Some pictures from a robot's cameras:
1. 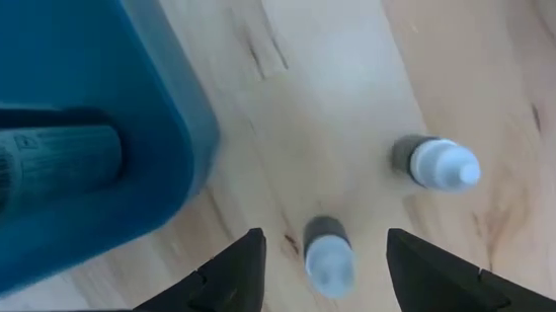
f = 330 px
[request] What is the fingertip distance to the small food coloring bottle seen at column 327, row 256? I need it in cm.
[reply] 0.6 cm
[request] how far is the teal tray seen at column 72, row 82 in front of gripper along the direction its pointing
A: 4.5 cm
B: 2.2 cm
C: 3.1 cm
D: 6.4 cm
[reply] A: 4.5 cm
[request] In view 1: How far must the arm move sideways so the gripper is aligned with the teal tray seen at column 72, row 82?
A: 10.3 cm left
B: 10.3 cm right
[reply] A: 10.3 cm left
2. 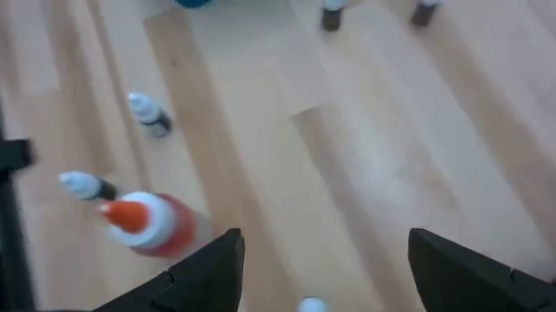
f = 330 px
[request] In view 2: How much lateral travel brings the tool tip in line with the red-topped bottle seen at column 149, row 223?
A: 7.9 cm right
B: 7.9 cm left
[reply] B: 7.9 cm left
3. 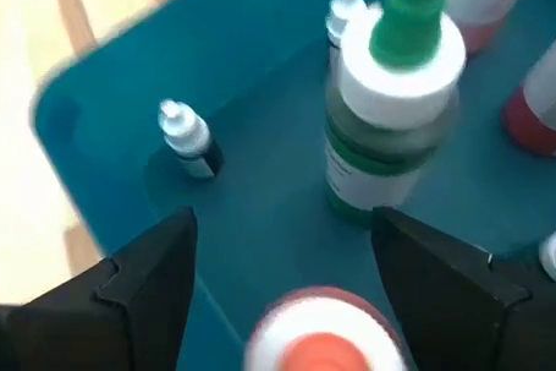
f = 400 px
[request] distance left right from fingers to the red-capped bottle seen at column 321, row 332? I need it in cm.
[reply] 0.2 cm right
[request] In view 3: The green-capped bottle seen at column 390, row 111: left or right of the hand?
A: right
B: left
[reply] A: right
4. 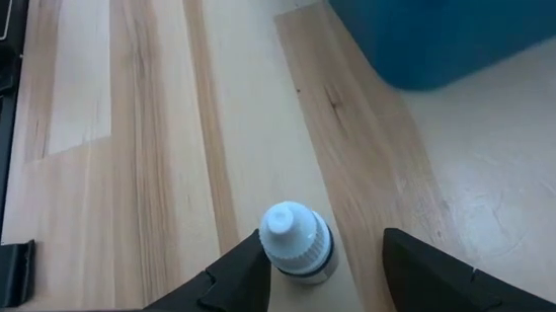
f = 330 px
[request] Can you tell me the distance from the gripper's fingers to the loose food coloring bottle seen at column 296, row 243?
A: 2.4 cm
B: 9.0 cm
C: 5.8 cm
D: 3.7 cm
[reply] D: 3.7 cm
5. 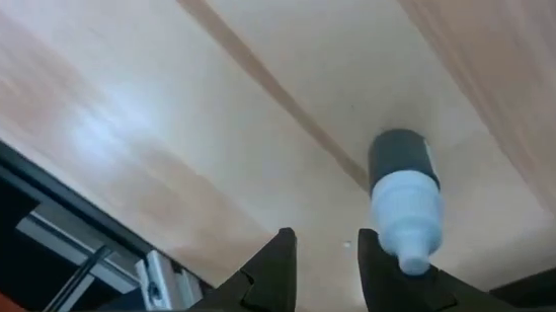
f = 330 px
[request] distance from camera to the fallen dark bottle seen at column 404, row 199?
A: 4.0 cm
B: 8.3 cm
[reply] B: 8.3 cm
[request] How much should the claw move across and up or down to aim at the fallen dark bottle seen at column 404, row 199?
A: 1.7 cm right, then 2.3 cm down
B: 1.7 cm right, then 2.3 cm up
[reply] B: 1.7 cm right, then 2.3 cm up
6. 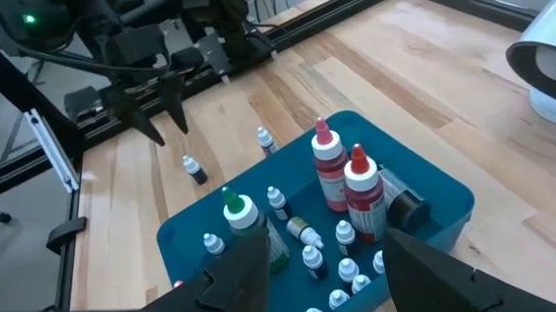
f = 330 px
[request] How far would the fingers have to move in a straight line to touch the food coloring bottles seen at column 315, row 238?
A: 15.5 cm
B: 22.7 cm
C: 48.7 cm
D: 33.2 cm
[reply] B: 22.7 cm
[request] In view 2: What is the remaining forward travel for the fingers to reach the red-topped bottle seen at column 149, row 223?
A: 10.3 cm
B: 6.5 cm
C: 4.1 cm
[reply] C: 4.1 cm
